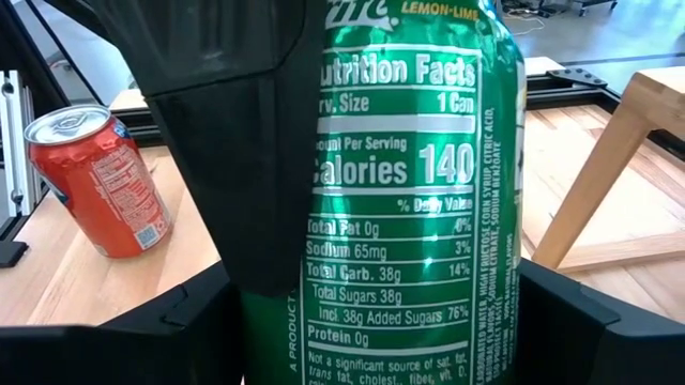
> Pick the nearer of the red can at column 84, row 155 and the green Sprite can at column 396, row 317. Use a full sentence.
The red can at column 84, row 155 and the green Sprite can at column 396, row 317 differ in depth, and the closer of them is the green Sprite can.
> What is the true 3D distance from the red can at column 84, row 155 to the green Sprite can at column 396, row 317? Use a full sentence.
A straight line from the red can at column 84, row 155 to the green Sprite can at column 396, row 317 would be 26.5 cm long.
